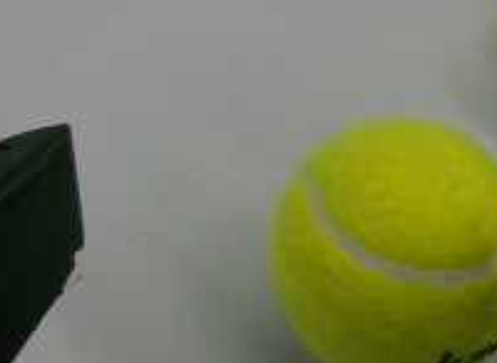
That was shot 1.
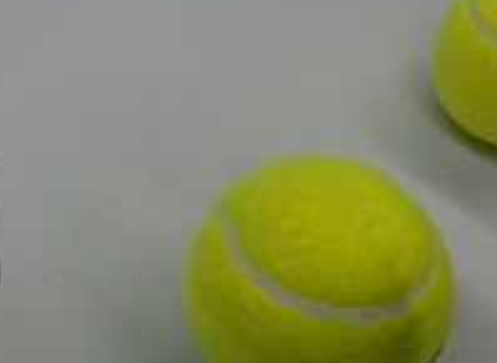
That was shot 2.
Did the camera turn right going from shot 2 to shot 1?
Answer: no
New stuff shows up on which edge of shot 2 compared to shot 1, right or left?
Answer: right
